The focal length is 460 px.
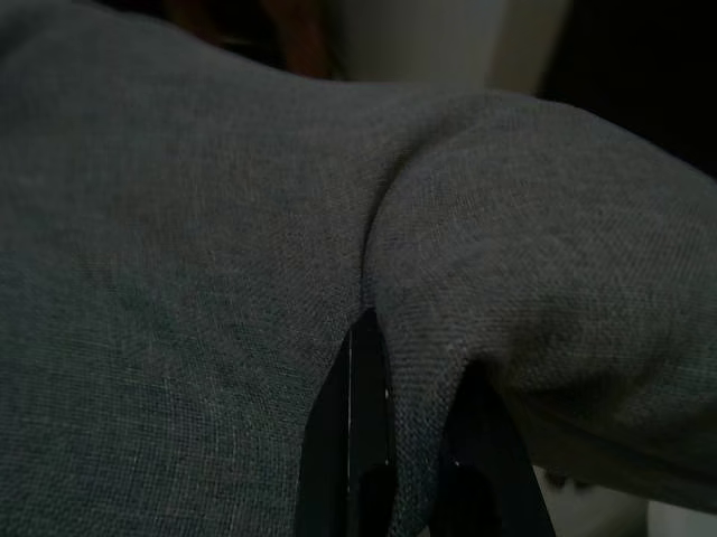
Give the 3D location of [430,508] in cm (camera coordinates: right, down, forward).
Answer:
(1.1, 3.9, 7.1)

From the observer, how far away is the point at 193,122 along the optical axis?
141 millimetres

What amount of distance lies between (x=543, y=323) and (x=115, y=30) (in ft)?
0.631

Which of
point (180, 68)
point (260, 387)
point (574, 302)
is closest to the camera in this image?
point (574, 302)

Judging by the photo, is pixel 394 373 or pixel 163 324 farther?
pixel 163 324

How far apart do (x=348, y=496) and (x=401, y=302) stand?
0.034 meters

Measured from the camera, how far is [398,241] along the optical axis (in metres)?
0.101

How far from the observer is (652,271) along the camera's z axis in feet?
0.281

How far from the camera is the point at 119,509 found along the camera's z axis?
8.3 centimetres

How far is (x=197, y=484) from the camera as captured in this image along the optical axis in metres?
0.087

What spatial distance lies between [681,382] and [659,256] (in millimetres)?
24

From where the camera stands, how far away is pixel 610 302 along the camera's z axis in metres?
0.079

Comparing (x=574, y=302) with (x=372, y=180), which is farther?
(x=372, y=180)

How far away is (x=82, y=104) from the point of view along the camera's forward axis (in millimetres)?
151

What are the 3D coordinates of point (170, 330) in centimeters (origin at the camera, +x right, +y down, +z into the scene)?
(-4.4, 1.6, 10.5)

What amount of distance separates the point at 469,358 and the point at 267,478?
48mm

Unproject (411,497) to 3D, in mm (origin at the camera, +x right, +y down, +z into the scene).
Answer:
(8, 37, 71)

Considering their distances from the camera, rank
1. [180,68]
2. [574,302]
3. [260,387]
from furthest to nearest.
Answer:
1. [180,68]
2. [260,387]
3. [574,302]

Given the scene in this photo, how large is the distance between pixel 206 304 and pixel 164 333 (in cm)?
1.2

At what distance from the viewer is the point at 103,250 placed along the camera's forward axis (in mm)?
119

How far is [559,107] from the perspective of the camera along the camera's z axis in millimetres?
131

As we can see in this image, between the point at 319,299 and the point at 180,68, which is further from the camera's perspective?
the point at 180,68
